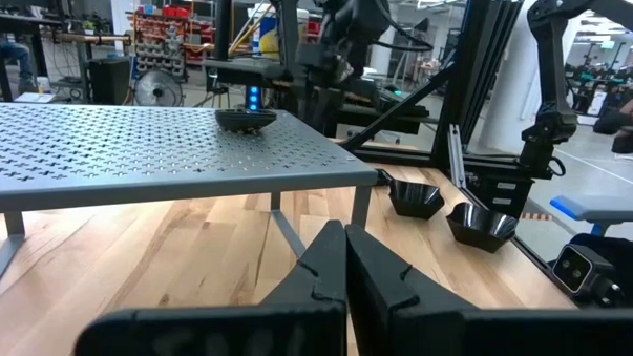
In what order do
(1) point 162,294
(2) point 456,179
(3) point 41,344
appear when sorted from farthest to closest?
(2) point 456,179
(1) point 162,294
(3) point 41,344

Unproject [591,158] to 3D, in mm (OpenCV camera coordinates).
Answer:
(2352, -170, 2873)

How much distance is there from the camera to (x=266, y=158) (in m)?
0.271

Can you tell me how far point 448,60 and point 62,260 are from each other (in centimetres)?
73.6

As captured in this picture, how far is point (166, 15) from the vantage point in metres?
2.927

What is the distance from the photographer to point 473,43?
0.679 m

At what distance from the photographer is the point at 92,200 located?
19.8 cm

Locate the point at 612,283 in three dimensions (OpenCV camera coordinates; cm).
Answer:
(34.2, 12.2, 38.9)

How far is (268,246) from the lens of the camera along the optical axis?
432mm

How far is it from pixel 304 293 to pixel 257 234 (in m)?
0.400

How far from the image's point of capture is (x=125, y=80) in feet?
9.429

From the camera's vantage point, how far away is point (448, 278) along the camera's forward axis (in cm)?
40.8

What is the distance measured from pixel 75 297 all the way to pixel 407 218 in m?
0.437

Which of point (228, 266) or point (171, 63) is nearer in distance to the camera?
point (228, 266)

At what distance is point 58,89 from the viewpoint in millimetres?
3053

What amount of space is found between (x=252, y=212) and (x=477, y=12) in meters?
0.574

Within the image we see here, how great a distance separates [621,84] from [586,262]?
12.673 feet

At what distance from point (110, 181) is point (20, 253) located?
0.872 feet

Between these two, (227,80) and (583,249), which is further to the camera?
(227,80)

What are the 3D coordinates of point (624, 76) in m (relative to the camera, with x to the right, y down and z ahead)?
(2.854, -0.945, 3.119)

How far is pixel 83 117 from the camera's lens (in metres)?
0.318

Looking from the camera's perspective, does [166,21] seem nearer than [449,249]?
No

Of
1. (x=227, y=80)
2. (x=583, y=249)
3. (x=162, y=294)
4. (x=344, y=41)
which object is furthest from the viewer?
(x=227, y=80)
